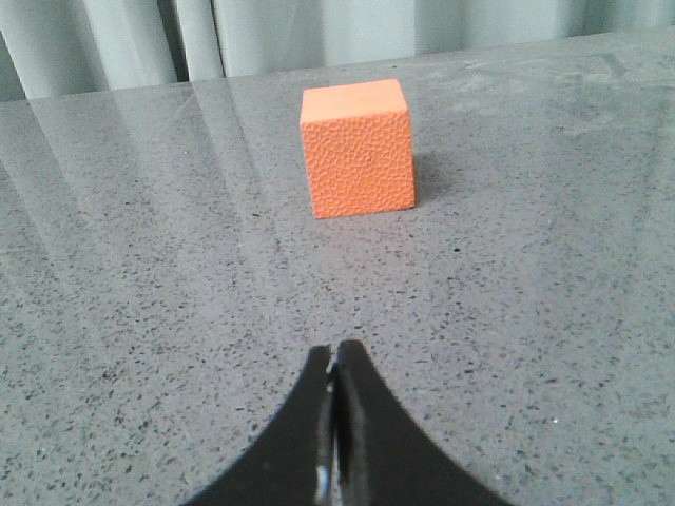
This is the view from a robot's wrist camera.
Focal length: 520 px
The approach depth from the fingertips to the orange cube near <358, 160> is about 187 millimetres.
